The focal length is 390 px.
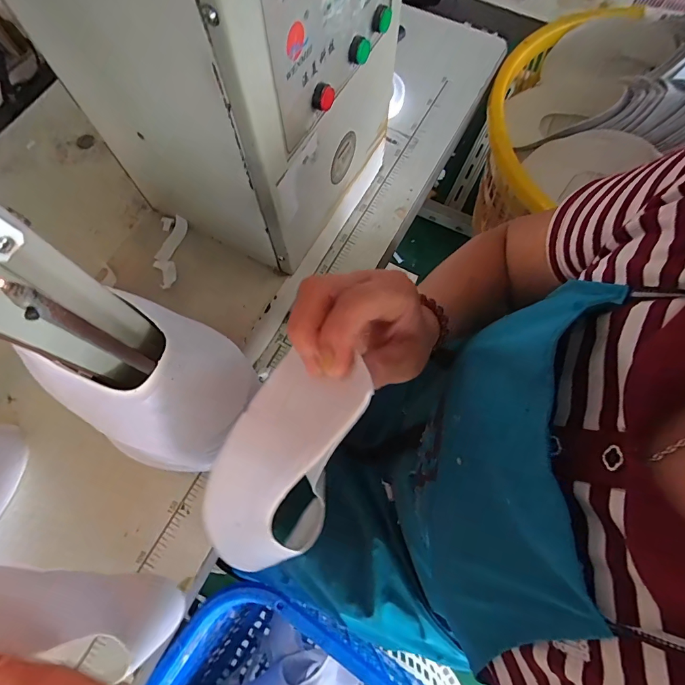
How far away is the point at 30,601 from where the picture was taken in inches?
9.24

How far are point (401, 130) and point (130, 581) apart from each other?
22.52 inches

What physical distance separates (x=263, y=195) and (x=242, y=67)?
9.7cm

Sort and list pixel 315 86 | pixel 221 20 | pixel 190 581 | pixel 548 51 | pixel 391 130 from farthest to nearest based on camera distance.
pixel 548 51 > pixel 391 130 > pixel 190 581 > pixel 315 86 > pixel 221 20

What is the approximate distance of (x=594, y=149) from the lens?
51.3 centimetres

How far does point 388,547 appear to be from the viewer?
0.470 metres

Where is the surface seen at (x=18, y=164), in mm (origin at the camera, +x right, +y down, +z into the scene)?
(-430, -236, 522)

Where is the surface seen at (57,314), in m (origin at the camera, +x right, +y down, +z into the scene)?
(-0.134, -0.013, 0.186)

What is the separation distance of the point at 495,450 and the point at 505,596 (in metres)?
0.077

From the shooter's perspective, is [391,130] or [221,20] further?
[391,130]

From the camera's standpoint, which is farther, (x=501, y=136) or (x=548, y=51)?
(x=548, y=51)

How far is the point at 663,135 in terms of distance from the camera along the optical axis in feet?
1.757

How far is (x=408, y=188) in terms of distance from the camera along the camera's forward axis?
1.657 feet

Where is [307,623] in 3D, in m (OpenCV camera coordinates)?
(-0.042, 0.341, 0.477)

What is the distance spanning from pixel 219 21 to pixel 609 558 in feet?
1.004

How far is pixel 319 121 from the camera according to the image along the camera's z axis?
0.986 ft

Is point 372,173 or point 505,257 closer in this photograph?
point 505,257

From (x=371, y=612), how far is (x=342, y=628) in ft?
0.170

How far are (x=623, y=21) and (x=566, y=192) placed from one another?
0.319 meters

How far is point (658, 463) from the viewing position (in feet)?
0.588

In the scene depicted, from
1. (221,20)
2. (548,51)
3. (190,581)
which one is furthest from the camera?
(548,51)

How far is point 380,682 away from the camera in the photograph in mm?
449

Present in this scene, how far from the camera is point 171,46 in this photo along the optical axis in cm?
20.9
